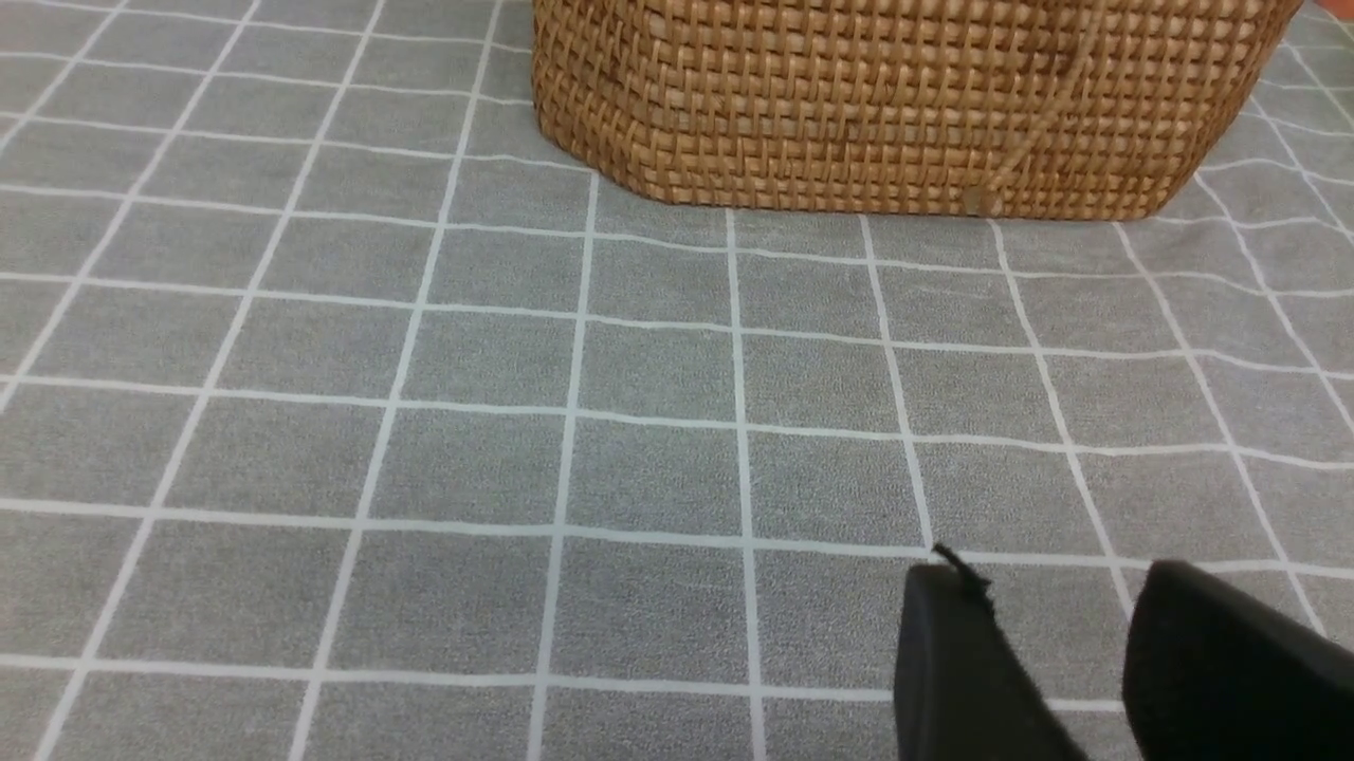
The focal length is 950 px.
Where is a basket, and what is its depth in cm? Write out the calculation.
Position in the image: (899, 105)
Edges: (535, 110), (1240, 110)
Span in the image = 1240 - 535 = 705 px
True span ≈ 24.2 cm
Distance = focal length · true span / span in the image = 950 · 24.2 / 705 = 32.6 cm
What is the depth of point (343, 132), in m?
0.330
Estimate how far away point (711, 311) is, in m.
0.290
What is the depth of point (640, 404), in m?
0.261
